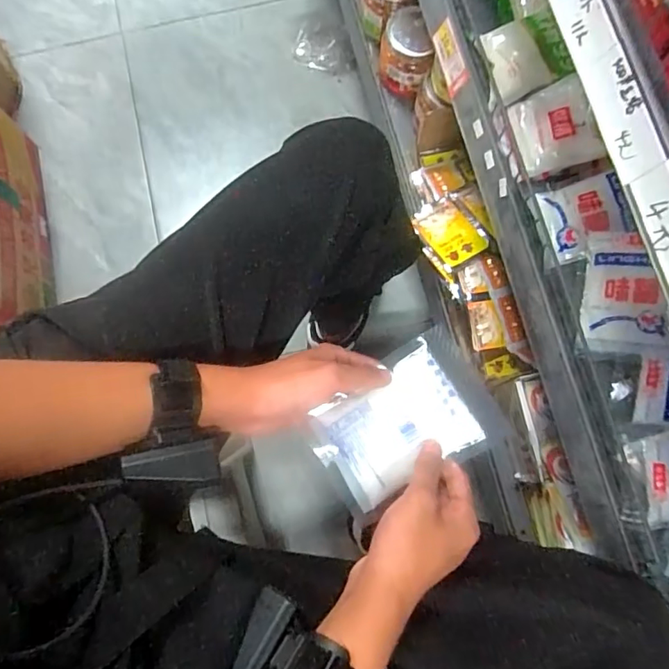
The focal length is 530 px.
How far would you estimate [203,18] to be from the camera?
1.206 metres

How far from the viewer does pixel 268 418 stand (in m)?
0.439

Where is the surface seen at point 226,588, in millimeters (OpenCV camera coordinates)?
(-79, 187, 393)

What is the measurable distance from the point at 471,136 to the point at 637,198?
13.14 inches

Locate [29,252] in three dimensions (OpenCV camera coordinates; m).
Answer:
(-0.566, -0.151, 0.991)

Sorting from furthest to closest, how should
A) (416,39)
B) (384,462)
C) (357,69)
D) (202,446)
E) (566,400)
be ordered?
(357,69), (416,39), (566,400), (384,462), (202,446)

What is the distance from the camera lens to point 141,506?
39.9 centimetres

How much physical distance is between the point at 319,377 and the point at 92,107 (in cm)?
105.3

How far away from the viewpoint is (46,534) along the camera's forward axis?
0.376 metres

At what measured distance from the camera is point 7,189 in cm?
94.4

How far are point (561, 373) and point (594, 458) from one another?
9.4 cm

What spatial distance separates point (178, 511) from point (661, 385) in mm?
466

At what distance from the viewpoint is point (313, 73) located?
117.0 cm

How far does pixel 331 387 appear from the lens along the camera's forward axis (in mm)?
437

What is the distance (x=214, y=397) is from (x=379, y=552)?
17.0 centimetres

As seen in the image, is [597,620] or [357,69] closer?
[597,620]

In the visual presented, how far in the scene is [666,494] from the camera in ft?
1.684

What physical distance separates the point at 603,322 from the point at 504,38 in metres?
0.356

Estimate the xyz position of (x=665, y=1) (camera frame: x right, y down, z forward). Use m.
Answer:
(0.212, -0.214, 0.342)

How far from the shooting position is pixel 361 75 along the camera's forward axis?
1147mm

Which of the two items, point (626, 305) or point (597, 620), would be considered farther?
point (626, 305)

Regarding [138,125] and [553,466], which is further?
[138,125]

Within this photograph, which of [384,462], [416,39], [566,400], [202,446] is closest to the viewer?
[202,446]
